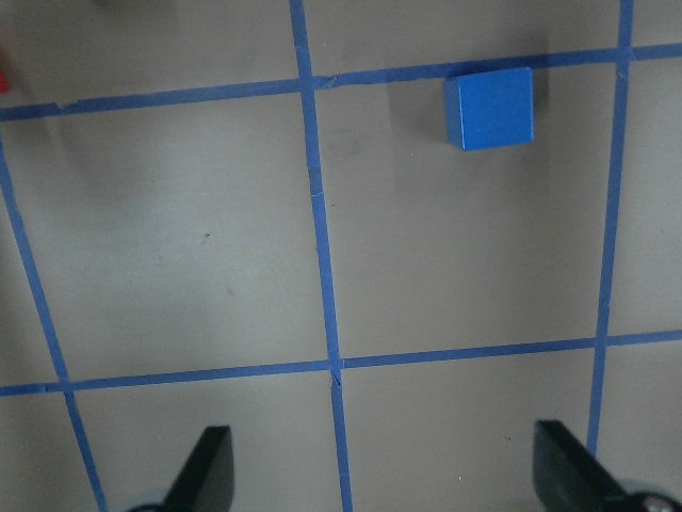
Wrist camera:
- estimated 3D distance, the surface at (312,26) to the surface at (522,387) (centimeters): 35.8
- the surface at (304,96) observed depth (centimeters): 37.6
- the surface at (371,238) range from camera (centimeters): 41.1
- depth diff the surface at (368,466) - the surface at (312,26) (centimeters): 12.4
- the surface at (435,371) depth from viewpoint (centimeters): 45.1
